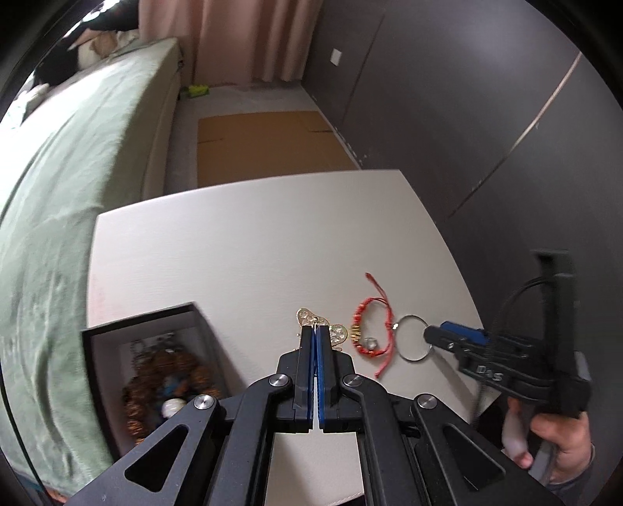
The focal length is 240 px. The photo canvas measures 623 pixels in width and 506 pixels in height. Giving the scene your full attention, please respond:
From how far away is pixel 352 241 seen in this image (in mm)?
263

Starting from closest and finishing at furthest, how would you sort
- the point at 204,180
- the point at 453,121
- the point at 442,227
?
the point at 453,121 → the point at 442,227 → the point at 204,180

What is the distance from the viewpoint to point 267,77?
113.6cm

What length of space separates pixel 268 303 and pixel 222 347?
0.058 meters

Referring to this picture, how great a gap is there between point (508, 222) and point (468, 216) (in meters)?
0.134

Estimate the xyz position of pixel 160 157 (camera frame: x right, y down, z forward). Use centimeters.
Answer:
(-48.5, -36.0, 58.6)

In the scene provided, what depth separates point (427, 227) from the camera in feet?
0.975

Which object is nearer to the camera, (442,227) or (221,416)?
(221,416)

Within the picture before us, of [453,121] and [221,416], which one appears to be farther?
[453,121]

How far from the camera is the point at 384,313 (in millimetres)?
234

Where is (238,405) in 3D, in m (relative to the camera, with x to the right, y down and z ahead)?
(-0.025, 0.044, 0.067)

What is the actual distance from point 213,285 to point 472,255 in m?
0.668

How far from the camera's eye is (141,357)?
161 mm

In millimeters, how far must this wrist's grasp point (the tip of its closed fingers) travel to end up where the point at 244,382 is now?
96

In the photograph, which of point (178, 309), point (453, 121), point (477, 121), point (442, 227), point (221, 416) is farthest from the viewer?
point (442, 227)

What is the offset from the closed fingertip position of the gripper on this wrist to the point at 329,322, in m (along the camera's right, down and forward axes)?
(0.015, 0.013, 0.088)

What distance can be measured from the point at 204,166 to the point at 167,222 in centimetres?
77.2

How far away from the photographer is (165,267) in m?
0.204

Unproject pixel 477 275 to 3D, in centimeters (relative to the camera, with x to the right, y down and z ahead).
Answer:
(47.2, 1.4, 57.8)

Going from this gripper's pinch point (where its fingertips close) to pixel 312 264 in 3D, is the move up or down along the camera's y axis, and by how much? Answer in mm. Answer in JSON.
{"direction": "up", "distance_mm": 41}

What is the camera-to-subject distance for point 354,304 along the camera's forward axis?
0.232 meters

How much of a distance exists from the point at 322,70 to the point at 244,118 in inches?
21.65

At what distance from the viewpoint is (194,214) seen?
0.771ft

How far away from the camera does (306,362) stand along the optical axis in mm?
90

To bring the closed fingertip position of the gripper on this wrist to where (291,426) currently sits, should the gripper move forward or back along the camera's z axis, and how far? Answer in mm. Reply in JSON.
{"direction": "back", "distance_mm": 65}

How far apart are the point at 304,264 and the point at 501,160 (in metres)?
0.575

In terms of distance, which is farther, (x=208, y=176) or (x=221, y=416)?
(x=208, y=176)
